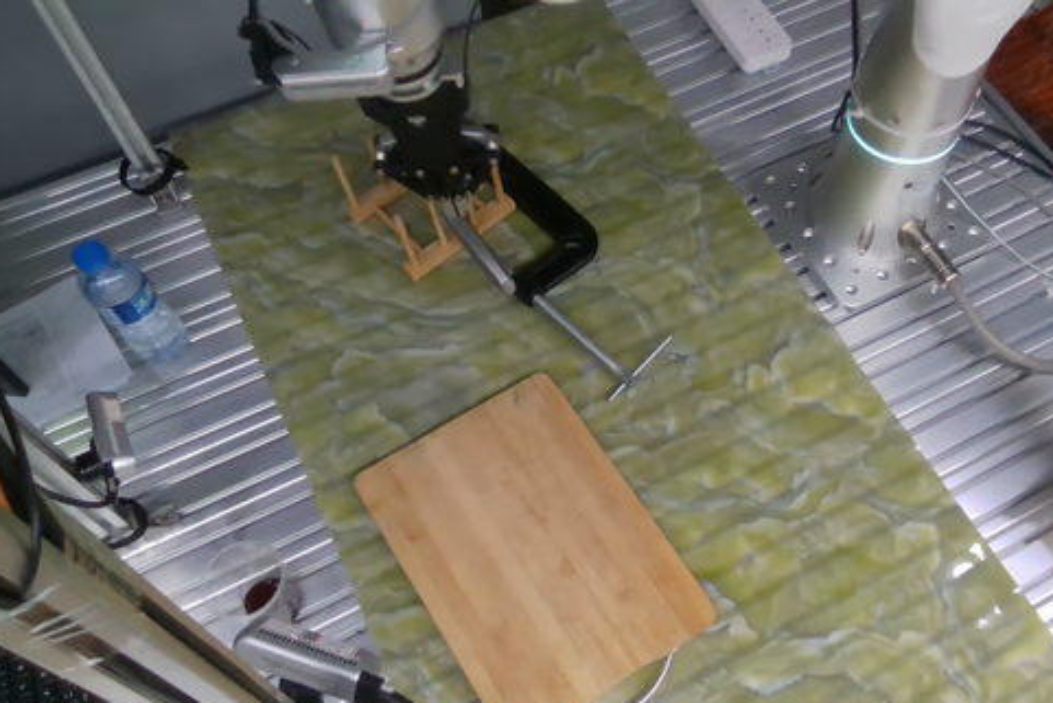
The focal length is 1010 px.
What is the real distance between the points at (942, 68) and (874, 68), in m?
0.076
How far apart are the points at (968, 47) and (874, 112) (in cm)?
12.8
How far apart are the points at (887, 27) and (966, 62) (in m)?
0.083
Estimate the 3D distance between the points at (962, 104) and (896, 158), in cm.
8.8
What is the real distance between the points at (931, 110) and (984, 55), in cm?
7.2
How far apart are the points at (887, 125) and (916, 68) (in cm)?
8.3
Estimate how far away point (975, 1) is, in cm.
88.7
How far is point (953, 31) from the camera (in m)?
0.915
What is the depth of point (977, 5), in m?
0.893
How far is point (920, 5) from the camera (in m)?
0.896
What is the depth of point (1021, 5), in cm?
91.0
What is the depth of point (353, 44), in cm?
77.2
